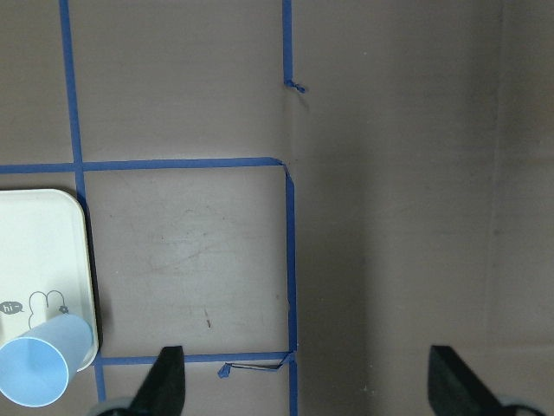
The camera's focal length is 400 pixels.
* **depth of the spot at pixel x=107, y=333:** 48.9 cm
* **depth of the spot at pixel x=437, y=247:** 47.9 cm
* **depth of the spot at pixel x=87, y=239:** 47.0 cm
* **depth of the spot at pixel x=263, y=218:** 47.0 cm
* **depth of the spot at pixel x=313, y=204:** 46.9 cm
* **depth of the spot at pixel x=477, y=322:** 49.5 cm
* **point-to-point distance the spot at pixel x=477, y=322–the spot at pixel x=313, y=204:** 25.2 cm
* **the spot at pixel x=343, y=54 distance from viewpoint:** 44.3 cm
